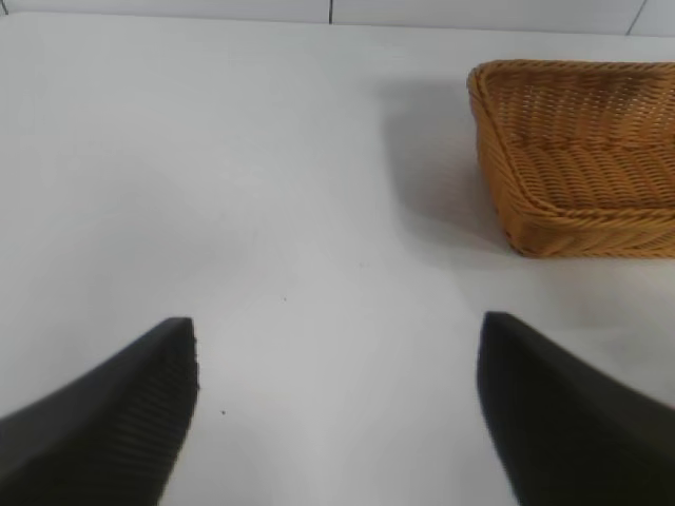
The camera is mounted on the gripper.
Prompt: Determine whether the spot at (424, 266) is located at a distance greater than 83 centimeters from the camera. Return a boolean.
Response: False

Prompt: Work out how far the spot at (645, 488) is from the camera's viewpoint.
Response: Roughly 6.3 centimeters.

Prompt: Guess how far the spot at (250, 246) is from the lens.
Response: Looks like 45.2 centimeters.

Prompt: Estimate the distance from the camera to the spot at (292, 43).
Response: It's roughly 65.1 centimeters from the lens.

